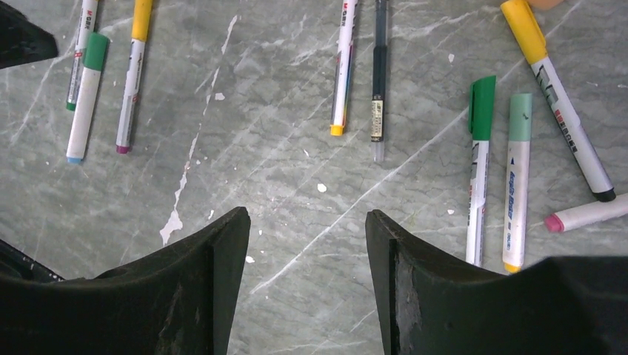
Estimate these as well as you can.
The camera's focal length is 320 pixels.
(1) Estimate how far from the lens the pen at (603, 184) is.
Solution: 20.0 cm.
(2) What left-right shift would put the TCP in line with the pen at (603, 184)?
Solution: Right 18.4 cm.
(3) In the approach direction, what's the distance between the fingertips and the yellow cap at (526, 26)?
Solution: 11.4 cm.
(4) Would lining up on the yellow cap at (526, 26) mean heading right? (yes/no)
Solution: Yes.
